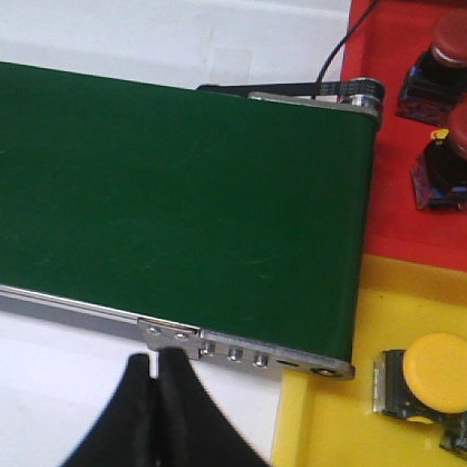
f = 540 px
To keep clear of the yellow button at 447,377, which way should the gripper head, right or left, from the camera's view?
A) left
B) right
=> A) left
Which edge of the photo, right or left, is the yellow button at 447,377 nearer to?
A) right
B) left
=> A) right
